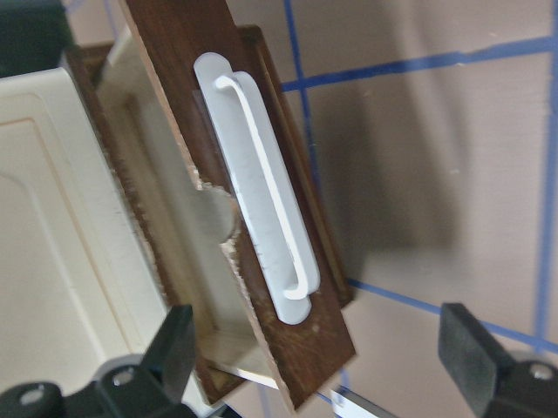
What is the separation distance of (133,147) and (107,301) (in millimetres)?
144

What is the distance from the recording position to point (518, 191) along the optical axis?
301mm

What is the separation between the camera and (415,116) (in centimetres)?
34.1

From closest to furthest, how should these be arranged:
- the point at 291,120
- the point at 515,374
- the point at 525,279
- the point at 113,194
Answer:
1. the point at 515,374
2. the point at 525,279
3. the point at 113,194
4. the point at 291,120

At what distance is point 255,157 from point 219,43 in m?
0.08

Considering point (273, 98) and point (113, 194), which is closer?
point (113, 194)

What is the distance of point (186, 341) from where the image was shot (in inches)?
5.22

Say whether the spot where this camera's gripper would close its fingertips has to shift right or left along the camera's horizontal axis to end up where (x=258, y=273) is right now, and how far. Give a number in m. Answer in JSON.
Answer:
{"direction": "left", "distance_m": 0.030}

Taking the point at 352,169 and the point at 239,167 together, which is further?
the point at 352,169

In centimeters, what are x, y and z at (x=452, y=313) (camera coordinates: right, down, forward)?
(5.4, 3.4, 13.2)

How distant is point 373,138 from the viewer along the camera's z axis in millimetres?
383

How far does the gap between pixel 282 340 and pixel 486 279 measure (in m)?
0.19

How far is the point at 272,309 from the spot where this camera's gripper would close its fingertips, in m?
0.13

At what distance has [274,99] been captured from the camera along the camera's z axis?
0.44 metres

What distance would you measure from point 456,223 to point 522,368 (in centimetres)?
26.7

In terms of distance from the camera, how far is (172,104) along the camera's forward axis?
0.834 ft

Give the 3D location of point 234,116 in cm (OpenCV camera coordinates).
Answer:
(-3.4, -6.0, 26.9)

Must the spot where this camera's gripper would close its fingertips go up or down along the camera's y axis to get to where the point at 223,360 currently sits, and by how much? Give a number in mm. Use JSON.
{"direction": "down", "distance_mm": 101}

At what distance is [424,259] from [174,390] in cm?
32.1

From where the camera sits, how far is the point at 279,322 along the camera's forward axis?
285 millimetres

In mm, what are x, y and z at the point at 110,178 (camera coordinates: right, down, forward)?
(-154, -25, 359)

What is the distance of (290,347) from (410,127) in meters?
0.21

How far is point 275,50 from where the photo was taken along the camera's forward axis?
436mm

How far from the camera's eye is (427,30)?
30.5cm

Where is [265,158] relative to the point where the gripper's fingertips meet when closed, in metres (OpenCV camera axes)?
(-0.025, -0.070, 0.102)

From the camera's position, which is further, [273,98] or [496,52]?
[273,98]

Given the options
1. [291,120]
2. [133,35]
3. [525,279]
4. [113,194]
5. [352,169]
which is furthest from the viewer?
[291,120]
